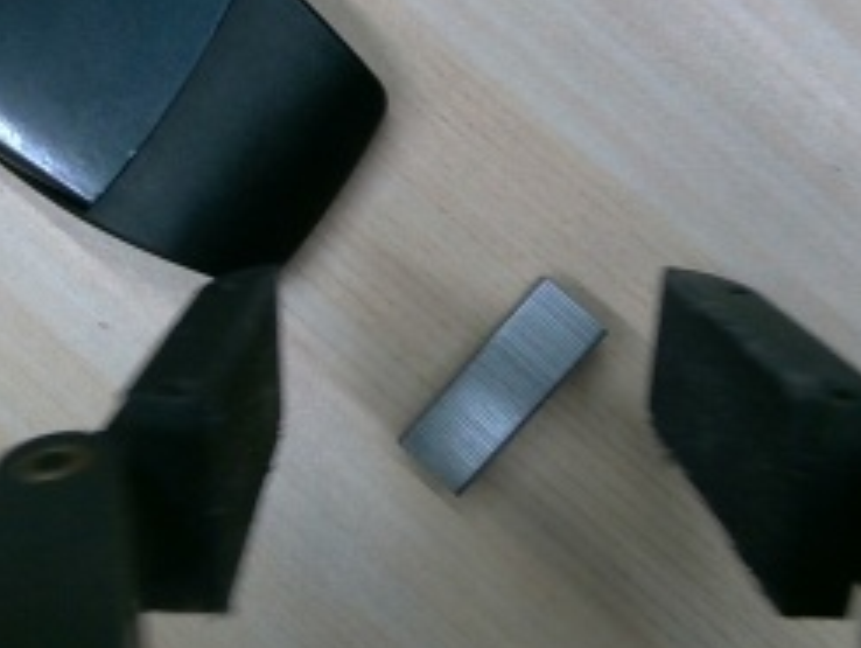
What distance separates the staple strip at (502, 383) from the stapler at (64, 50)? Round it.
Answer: It's about 8 cm.
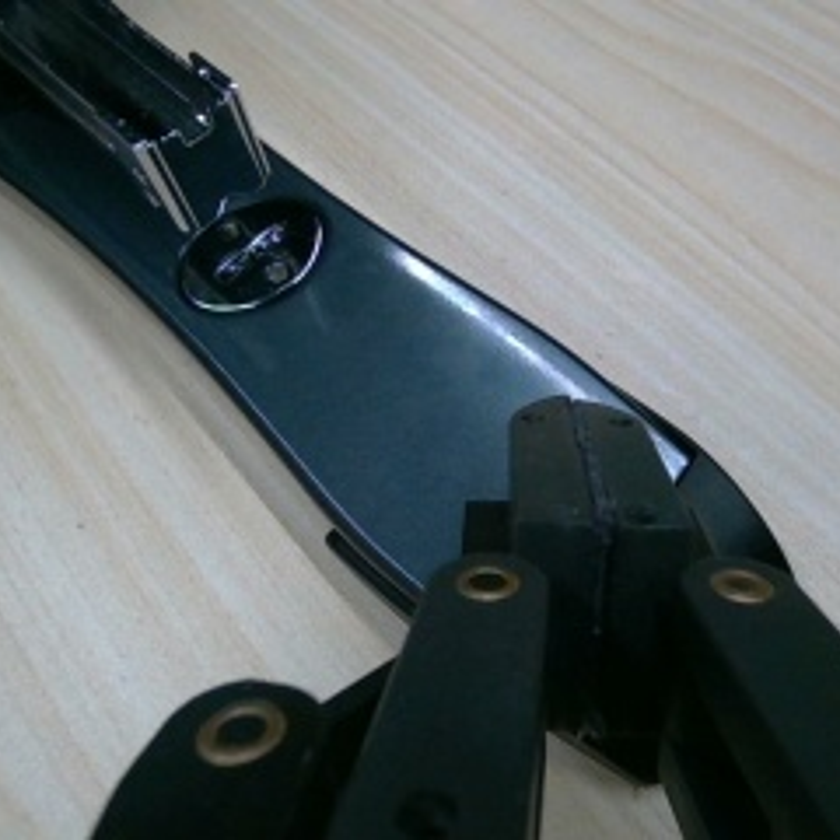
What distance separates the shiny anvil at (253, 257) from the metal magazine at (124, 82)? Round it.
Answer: It's about 3 cm.
